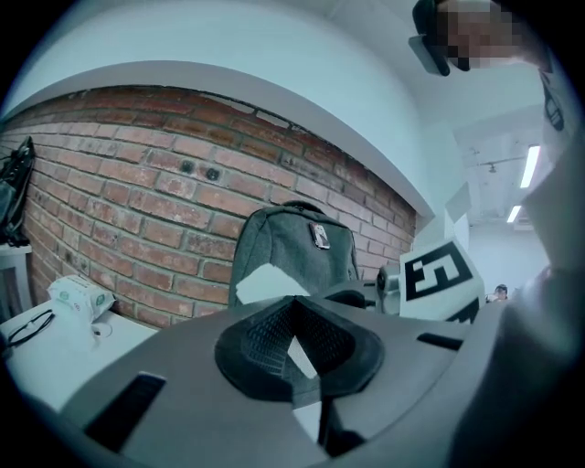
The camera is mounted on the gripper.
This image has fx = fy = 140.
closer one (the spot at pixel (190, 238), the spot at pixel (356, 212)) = spot at pixel (190, 238)
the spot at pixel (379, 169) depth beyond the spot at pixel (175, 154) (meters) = 0.18
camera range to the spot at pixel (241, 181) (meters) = 0.34
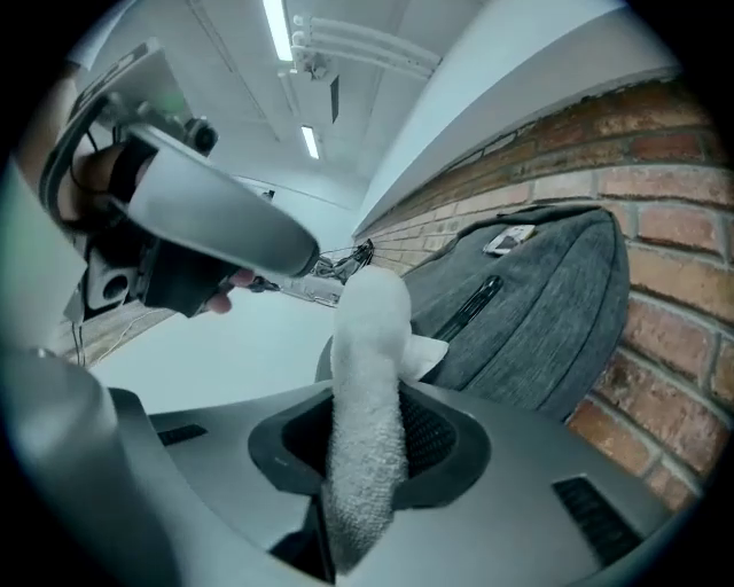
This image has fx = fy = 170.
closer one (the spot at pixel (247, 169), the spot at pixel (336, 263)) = spot at pixel (336, 263)
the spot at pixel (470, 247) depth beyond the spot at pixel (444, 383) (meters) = 0.11
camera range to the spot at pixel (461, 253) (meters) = 0.21
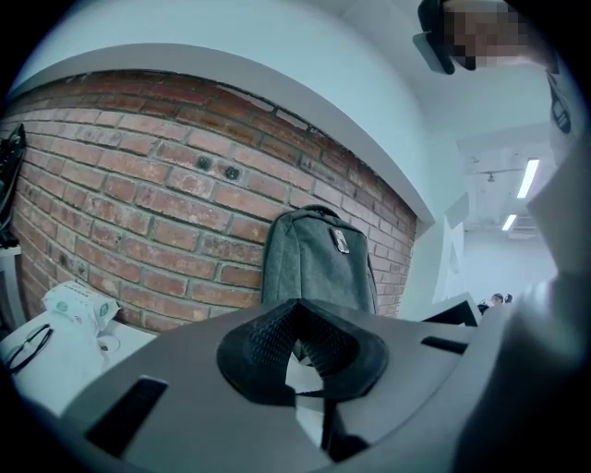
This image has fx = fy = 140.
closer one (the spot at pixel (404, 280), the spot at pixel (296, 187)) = spot at pixel (296, 187)
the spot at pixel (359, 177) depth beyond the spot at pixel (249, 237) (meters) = 0.17
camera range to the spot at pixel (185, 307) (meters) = 0.26
